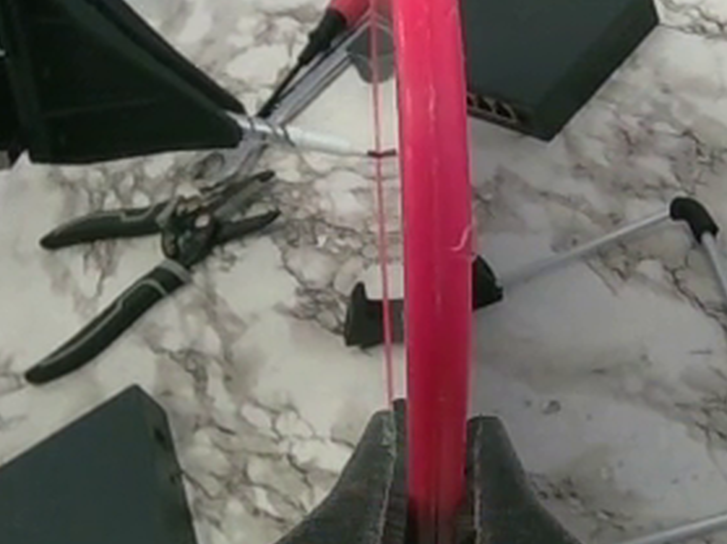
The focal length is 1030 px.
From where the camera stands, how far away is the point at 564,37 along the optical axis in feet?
1.760

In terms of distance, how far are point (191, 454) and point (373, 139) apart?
0.207 meters

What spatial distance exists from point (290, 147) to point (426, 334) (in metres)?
0.530

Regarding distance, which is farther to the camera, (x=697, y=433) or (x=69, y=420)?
(x=69, y=420)

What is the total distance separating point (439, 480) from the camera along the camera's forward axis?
109mm

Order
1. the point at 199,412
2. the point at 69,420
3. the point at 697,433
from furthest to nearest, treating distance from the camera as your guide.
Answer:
the point at 69,420
the point at 199,412
the point at 697,433

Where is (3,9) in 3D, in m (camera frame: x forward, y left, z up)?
(0.412, 0.136, 0.100)

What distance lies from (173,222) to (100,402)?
120 mm

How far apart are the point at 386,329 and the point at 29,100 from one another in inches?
7.14

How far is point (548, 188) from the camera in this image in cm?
50.3

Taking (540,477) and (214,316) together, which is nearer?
(540,477)

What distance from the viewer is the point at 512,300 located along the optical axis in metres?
0.465

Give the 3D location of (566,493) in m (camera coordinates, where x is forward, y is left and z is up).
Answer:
(0.388, -0.079, -0.086)

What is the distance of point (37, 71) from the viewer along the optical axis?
16.94 inches

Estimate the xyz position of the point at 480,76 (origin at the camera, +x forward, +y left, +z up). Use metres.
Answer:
(0.545, -0.063, 0.104)

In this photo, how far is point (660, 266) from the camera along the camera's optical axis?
1.437 feet

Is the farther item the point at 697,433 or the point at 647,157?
the point at 647,157

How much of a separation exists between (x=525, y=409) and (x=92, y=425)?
0.211 m

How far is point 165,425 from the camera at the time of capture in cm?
50.8

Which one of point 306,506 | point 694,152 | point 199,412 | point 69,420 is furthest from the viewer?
point 69,420

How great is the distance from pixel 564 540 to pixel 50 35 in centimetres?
38.0

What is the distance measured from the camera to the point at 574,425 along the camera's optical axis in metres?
0.406

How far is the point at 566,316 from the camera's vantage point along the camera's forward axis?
44.5 centimetres
